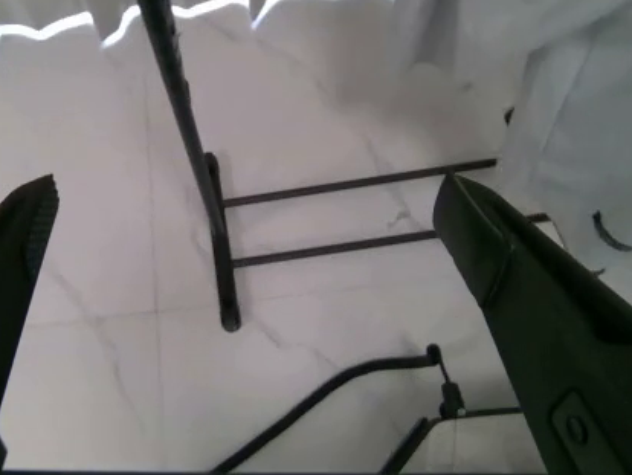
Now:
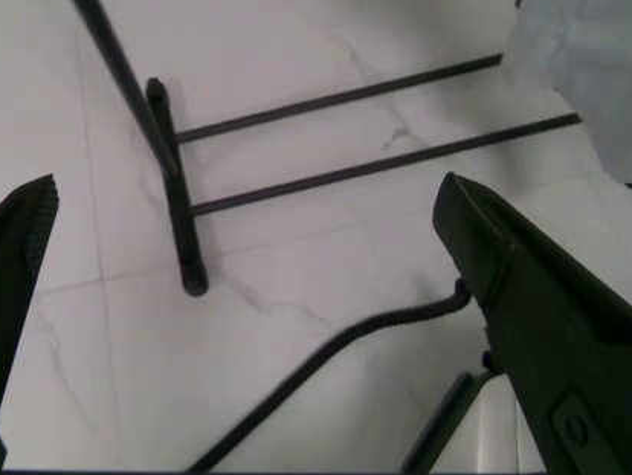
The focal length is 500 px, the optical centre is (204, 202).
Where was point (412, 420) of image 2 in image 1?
[393, 446]
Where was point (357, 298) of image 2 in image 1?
[358, 346]
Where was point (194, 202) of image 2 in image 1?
[235, 256]
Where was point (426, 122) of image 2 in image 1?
[425, 209]
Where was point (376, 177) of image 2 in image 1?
[380, 251]
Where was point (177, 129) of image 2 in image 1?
[225, 196]
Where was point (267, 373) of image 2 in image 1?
[283, 398]
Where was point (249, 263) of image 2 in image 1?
[275, 310]
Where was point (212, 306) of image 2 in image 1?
[243, 341]
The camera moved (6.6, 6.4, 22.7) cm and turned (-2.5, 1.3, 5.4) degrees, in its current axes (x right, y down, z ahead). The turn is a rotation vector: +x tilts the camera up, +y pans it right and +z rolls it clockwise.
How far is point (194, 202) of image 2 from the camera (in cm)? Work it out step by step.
Match in image 1: (235, 256)
Lens distortion: small
Without the rotation = (235, 256) rotated by (2.5, -1.3, -5.4) degrees = (227, 231)
Disparity in x = 227 - 194 = 33 px
Pixels from centre = 227 - 204 = 23 px
Depth = (focal length * move right - pixels from centre * move ahead) / disparity = (500 * 6.6 - 23 * 22.7) / 33 = (3300 - 522.1) / 33 = 2777.9 / 33 = 84.2 cm
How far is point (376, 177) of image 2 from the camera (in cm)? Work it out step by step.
Match in image 1: (380, 251)
Lens distortion: small
Without the rotation = (380, 251) rotated by (2.5, -1.3, -5.4) degrees = (370, 213)
Disparity in y = 213 - 177 = 36 px
Pixels from centre = 213 - 202 = 11 px
Depth = (focal length * move down - pixels from centre * move ahead) / disparity = (500 * 6.4 - 11 * 22.7) / 36 = (3200 - 249.7) / 36 = 2950.3 / 36 = 82.0 cm
